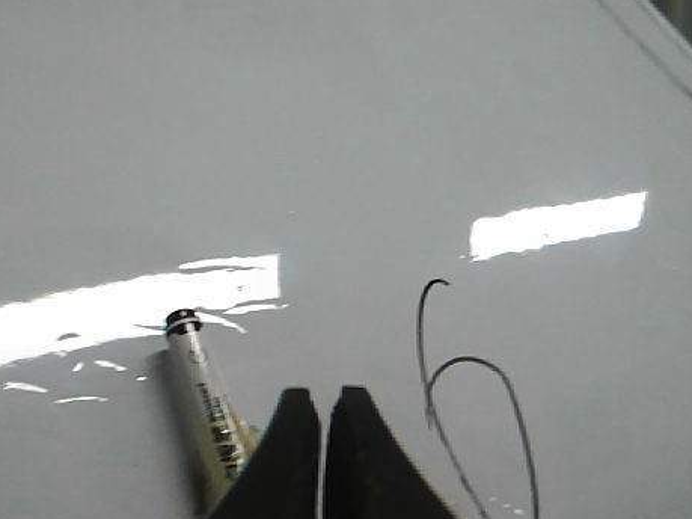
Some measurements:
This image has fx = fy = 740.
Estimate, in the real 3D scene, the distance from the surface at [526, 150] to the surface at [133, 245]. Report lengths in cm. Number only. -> 27.8
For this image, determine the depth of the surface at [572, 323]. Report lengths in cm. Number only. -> 40.9
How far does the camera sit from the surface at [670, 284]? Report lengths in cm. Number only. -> 46.3
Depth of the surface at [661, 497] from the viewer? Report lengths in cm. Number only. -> 36.4
